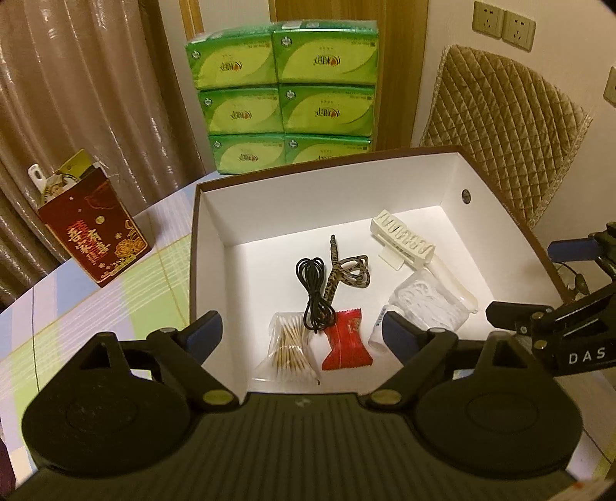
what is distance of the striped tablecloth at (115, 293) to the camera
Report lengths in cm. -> 35.6 centimetres
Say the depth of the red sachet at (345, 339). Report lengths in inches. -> 11.6 inches
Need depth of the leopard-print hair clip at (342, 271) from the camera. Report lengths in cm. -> 33.6 centimetres
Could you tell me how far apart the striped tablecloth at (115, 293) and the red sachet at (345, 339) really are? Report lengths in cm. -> 32.8 centimetres
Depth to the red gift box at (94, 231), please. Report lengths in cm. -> 30.3 centimetres
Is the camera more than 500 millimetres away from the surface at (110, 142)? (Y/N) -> Y
